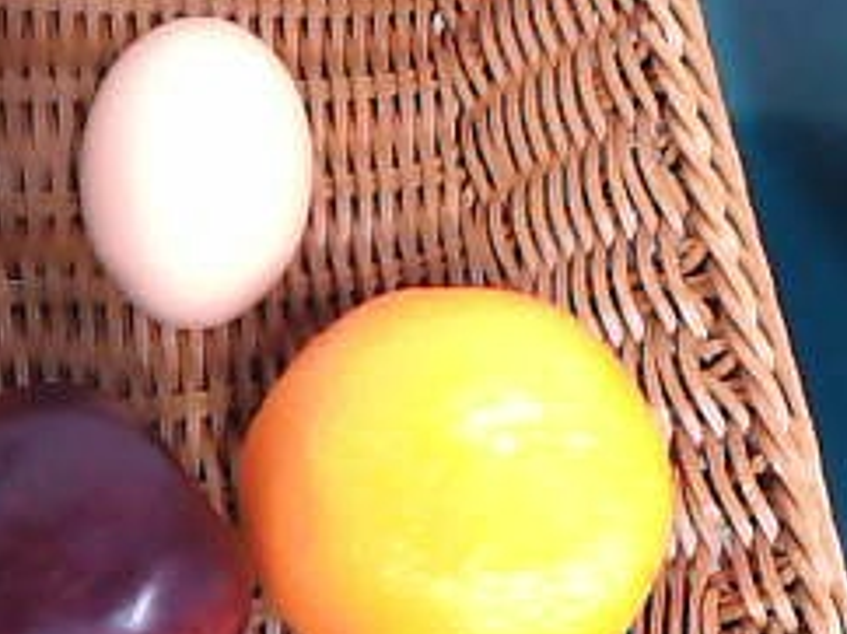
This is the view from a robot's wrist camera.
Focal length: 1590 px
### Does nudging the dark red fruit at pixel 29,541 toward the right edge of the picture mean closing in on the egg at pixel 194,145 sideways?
yes

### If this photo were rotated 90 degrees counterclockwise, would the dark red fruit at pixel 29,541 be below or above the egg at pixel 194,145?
below

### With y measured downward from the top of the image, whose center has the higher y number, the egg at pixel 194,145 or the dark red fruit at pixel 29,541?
the dark red fruit

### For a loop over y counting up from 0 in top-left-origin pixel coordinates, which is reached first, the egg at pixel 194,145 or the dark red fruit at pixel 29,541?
the egg

